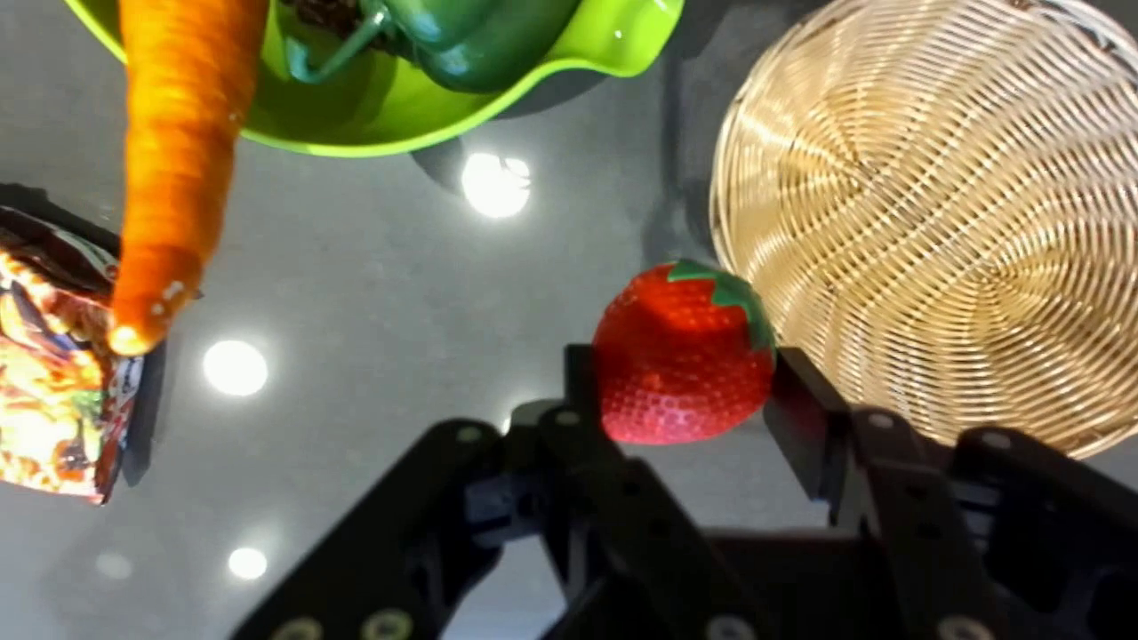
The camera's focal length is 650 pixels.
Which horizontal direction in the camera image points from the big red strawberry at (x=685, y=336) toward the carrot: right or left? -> left
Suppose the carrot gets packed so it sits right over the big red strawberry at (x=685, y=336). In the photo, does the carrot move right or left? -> right
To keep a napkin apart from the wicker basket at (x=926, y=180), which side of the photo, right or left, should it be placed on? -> left
